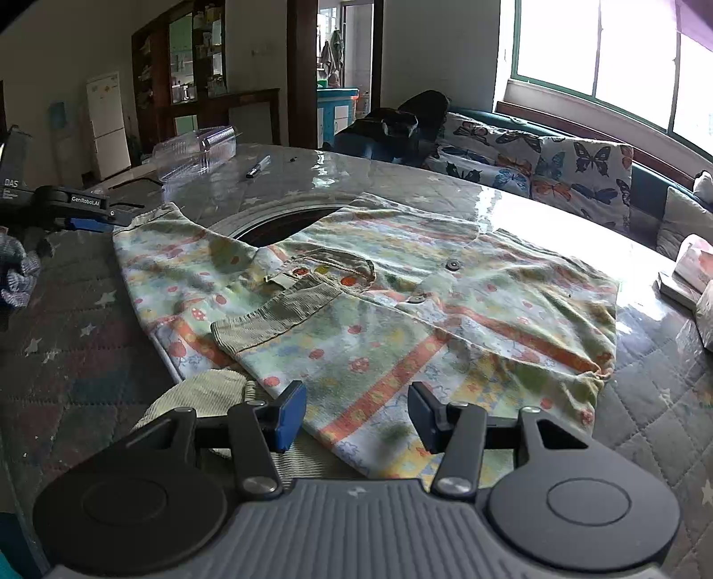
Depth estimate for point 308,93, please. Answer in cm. 231.4 cm
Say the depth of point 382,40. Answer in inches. 65.3 in
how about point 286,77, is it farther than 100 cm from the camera yes
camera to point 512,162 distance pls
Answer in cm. 148.5 cm
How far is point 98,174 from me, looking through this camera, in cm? 300.7 cm
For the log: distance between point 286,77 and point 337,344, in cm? 278.5 cm
